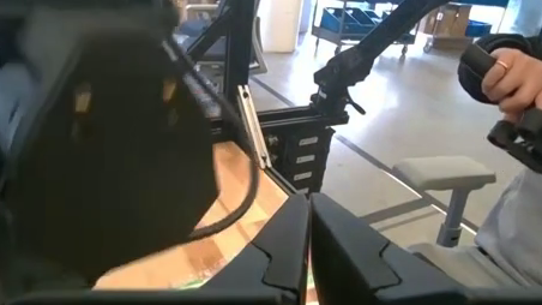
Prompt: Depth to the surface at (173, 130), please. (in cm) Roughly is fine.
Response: Around 12 cm.

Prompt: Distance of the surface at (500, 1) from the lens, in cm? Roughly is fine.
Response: Around 481 cm.

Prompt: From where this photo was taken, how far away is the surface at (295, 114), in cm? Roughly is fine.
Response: Around 81 cm.

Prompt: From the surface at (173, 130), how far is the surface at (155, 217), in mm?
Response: Around 31 mm.

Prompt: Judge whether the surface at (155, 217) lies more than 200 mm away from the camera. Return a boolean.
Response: False

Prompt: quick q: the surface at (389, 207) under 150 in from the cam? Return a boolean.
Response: True

